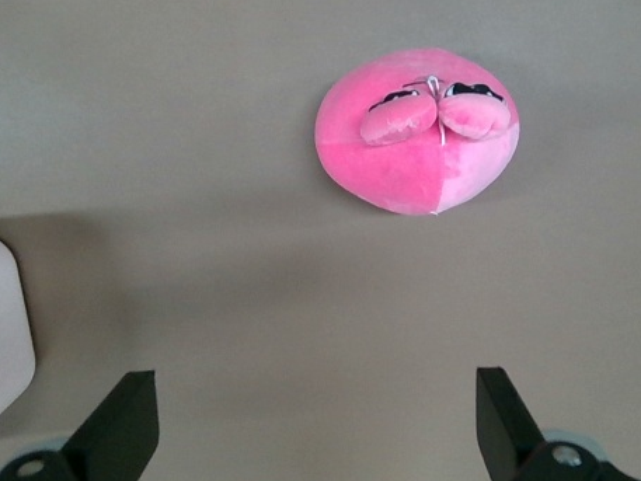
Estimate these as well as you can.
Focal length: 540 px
**Question:** For my lab report, what is the width of the hot-pink toy? A rough figure will do.
**Answer:** About 7 in

